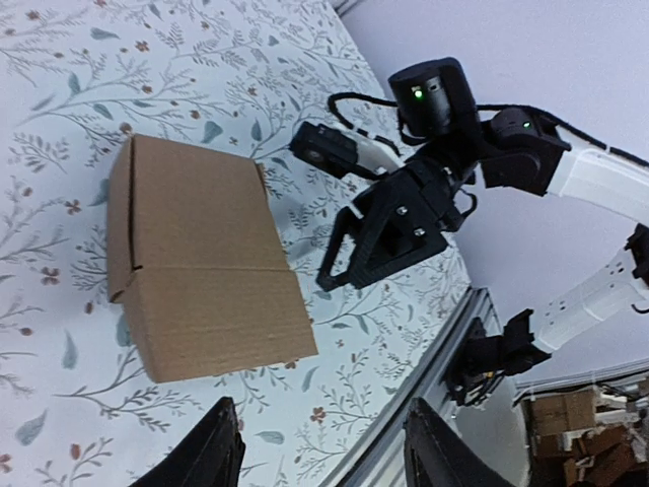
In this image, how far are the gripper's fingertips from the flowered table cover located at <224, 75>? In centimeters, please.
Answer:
37.6 cm
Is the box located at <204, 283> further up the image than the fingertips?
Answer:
yes
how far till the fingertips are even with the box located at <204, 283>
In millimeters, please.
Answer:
91 mm
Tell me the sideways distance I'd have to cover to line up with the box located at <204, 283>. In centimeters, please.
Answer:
left by 6.5 cm
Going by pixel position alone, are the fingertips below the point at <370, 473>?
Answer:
no
